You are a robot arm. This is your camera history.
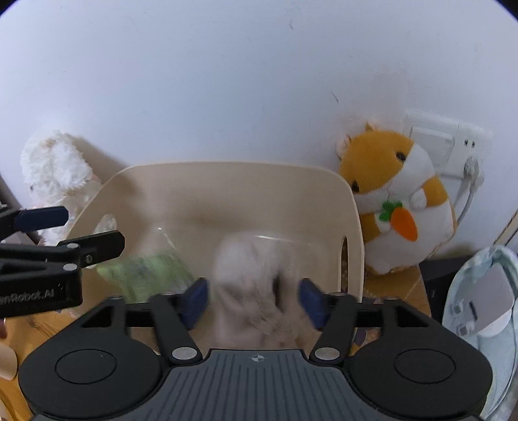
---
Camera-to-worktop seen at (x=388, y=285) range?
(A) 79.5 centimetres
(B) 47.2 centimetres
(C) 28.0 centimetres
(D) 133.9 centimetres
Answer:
C
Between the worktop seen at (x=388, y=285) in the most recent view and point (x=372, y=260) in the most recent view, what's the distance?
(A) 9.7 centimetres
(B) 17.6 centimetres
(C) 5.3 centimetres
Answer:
C
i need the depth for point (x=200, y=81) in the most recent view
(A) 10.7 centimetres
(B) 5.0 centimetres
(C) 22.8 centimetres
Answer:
C
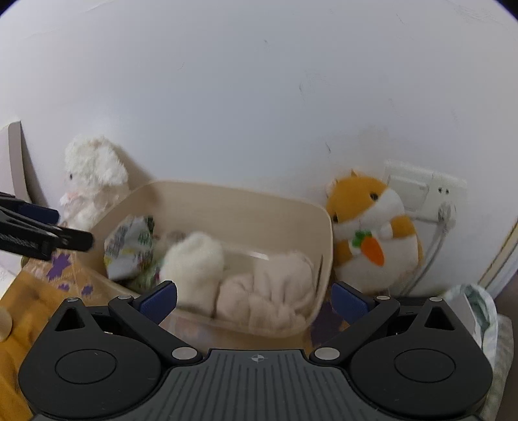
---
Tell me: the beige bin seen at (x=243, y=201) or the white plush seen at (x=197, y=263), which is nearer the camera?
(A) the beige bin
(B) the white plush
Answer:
B
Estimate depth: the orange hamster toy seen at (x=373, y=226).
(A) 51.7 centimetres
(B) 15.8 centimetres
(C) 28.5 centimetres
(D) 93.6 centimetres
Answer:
C
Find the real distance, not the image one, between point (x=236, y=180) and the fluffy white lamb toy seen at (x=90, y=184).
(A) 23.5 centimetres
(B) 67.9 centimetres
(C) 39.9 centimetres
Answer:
A
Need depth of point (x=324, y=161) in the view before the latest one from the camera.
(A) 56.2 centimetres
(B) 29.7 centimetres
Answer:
B
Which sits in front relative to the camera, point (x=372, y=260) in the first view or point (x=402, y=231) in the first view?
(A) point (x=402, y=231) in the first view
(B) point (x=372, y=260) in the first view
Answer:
A
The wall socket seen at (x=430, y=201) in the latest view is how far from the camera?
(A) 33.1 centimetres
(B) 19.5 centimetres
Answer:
A
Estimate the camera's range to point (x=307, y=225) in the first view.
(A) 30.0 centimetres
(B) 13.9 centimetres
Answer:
A
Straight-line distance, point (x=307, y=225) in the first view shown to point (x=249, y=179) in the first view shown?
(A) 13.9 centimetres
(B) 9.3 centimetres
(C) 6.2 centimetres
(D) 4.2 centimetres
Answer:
B
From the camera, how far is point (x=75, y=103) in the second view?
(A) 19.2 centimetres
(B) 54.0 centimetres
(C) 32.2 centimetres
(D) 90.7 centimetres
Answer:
C
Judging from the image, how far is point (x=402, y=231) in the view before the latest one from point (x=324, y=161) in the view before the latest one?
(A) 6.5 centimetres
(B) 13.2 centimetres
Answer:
B
